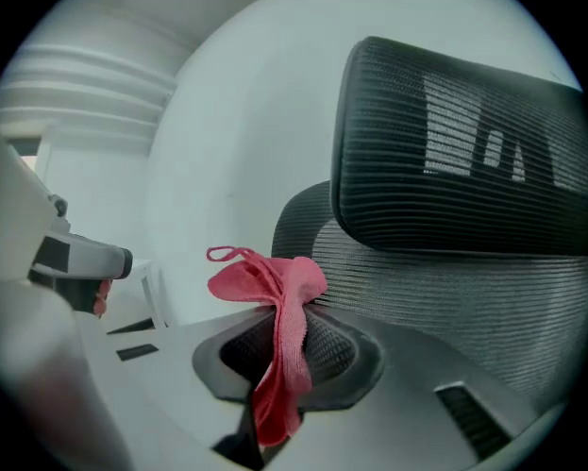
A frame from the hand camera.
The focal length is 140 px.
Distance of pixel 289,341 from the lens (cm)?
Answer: 8.7 centimeters
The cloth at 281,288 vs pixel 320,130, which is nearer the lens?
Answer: the cloth at 281,288
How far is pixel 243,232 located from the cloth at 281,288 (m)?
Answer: 0.210 meters
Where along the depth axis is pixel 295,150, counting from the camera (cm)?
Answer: 21.9 centimeters
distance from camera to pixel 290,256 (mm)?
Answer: 156 millimeters
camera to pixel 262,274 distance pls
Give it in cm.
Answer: 11.0 centimeters
